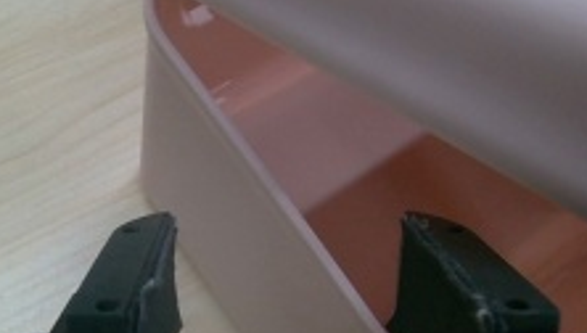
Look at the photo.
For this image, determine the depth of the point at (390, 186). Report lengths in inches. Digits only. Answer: 11.9
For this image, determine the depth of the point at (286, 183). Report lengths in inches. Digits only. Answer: 11.2
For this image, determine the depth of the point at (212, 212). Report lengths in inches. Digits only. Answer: 7.8
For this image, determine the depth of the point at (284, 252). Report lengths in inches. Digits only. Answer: 6.4
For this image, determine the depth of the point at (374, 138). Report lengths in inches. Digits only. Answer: 12.2
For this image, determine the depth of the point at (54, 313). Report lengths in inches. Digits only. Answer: 9.0
